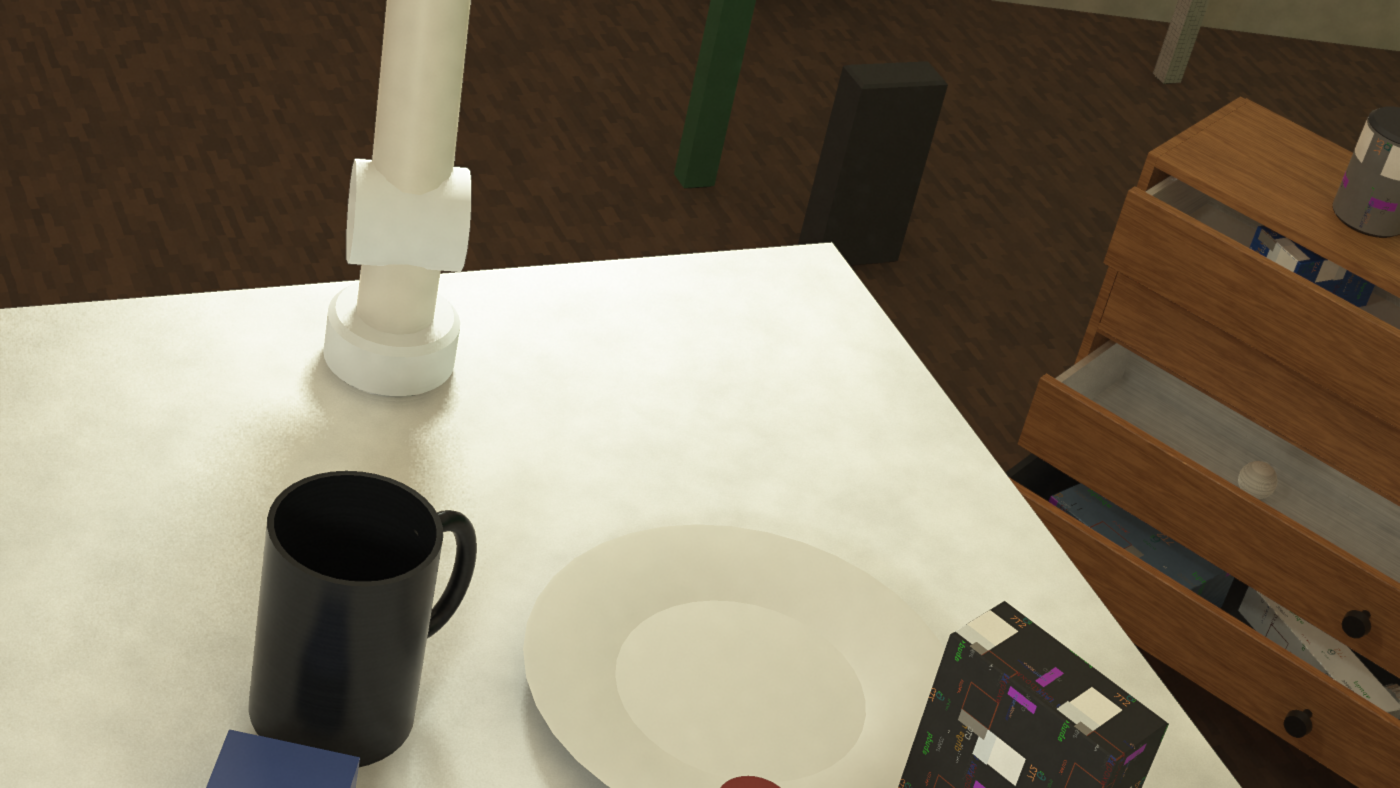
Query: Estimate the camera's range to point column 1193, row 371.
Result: It's 2.40 meters away.
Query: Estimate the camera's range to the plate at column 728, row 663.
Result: It's 1.18 meters away.
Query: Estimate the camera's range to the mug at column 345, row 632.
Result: It's 1.02 meters away.
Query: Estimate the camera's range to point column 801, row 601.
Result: It's 1.22 meters away.
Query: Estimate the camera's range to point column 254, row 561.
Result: It's 1.18 meters away.
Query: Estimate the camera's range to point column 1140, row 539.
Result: It's 2.42 meters away.
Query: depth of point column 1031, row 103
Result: Estimated at 3.52 meters.
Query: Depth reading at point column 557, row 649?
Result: I'd say 1.15 meters.
